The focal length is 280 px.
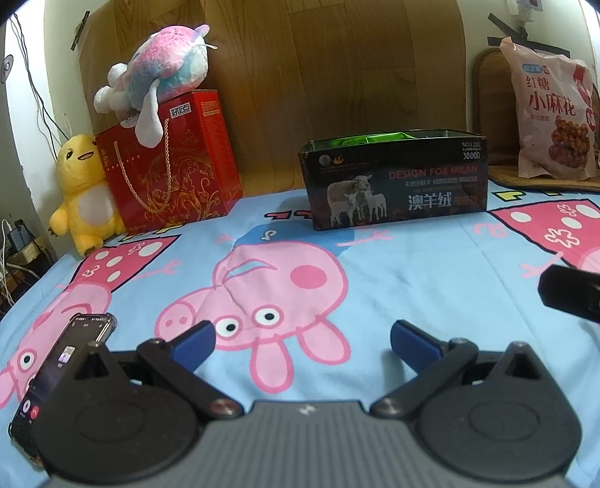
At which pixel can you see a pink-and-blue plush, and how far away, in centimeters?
[161, 71], 26.3 centimeters

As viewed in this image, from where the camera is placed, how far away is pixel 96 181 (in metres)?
0.357

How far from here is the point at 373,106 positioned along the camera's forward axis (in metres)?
0.378

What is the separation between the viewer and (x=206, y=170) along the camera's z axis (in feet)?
1.194

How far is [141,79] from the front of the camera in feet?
0.871

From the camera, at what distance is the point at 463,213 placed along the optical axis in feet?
0.857

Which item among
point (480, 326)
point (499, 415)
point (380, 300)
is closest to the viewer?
point (499, 415)

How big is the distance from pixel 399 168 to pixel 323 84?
0.224m

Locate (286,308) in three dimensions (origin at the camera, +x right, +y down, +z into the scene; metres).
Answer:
(-0.014, 0.036, 0.189)

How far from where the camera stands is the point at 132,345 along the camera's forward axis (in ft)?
0.586

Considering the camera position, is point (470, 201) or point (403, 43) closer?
point (470, 201)

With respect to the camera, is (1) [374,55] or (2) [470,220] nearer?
(2) [470,220]

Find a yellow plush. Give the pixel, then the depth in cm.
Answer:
(84, 195), 34.9 cm

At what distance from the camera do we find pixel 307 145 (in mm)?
335

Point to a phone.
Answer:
(56, 372)

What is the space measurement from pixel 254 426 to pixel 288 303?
5.57 inches

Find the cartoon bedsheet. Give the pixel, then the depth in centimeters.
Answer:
(431,270), 19.3 centimeters

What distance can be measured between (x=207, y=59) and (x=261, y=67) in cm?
8.7

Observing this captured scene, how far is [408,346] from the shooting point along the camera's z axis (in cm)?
11.4

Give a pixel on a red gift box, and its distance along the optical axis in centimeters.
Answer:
[173, 165], 35.8 centimeters

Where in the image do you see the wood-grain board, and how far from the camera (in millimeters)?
(319, 75), 356 millimeters

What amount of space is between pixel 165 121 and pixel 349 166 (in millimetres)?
269

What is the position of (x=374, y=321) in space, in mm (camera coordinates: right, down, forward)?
(41, 40, 164)
